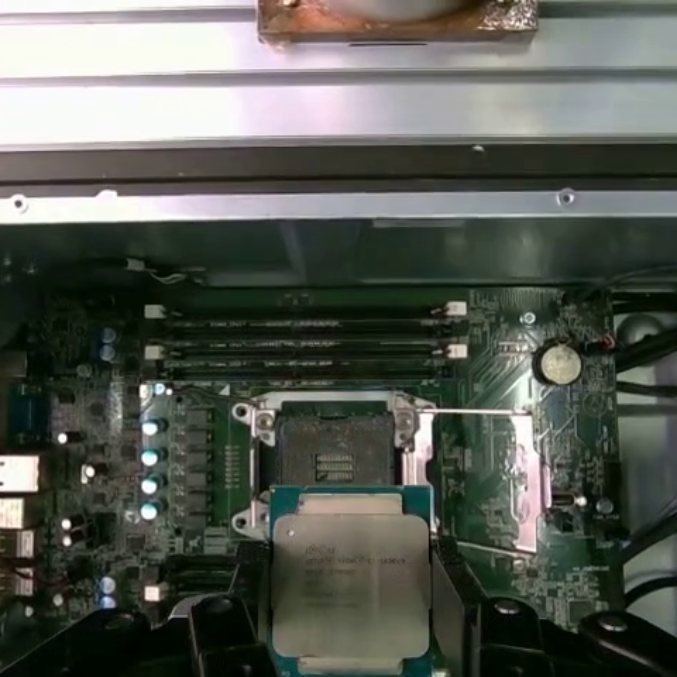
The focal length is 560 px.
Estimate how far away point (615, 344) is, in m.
0.269
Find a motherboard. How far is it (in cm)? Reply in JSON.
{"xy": [165, 405], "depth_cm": 28.6}
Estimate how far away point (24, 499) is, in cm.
25.8
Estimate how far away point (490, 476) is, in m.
0.280
